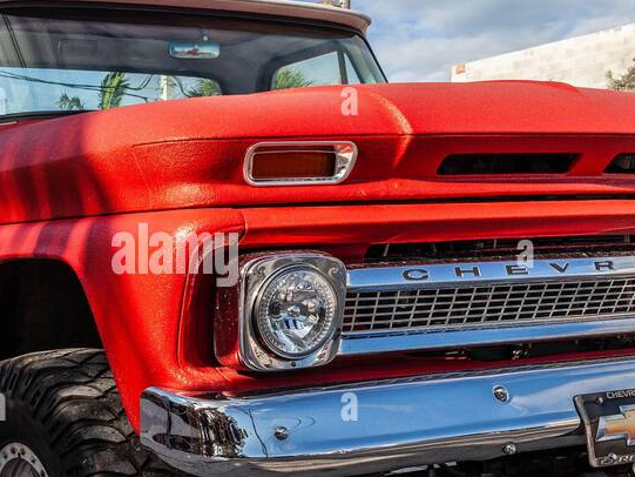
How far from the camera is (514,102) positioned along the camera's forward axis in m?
2.84

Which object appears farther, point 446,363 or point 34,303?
point 34,303

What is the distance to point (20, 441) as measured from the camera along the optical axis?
267cm

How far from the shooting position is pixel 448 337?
2.62 m

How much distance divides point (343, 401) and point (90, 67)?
2.05 meters

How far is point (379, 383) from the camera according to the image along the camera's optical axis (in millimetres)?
2387

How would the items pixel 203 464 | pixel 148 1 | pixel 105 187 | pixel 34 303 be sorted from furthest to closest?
pixel 148 1 > pixel 34 303 > pixel 105 187 > pixel 203 464

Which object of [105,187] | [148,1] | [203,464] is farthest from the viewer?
[148,1]

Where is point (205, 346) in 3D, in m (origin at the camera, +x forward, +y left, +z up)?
(2.38, 0.24, -0.24)

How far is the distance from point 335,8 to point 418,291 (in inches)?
88.7

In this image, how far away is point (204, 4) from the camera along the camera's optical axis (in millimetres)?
4112

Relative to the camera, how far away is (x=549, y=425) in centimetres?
254

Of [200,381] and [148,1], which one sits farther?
[148,1]

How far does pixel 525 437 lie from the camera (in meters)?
2.49

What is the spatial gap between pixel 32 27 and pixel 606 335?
7.18 feet

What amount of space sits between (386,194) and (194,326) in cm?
55

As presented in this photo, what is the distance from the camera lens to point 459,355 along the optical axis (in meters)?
2.73

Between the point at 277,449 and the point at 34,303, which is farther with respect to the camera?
the point at 34,303

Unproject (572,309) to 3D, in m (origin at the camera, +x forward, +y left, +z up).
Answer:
(2.85, -0.63, -0.18)

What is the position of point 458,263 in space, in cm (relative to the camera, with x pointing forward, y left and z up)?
(261, -32, -6)

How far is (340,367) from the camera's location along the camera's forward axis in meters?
2.50

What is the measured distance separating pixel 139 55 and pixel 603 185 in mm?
1844

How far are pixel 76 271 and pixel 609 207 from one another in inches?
52.5
